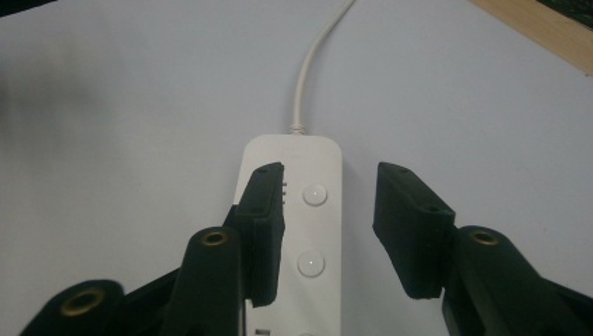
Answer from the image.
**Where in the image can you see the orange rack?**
Not in the image.

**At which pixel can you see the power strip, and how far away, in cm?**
column 301, row 210, 18.5 centimetres

